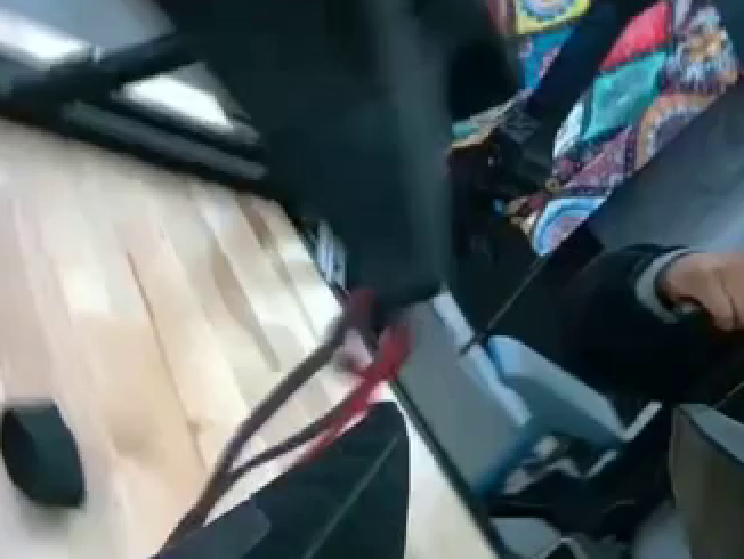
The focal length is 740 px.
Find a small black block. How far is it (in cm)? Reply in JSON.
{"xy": [37, 439], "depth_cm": 31.0}
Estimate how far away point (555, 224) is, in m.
2.575
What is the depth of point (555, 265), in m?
2.577
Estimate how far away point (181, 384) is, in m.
0.423
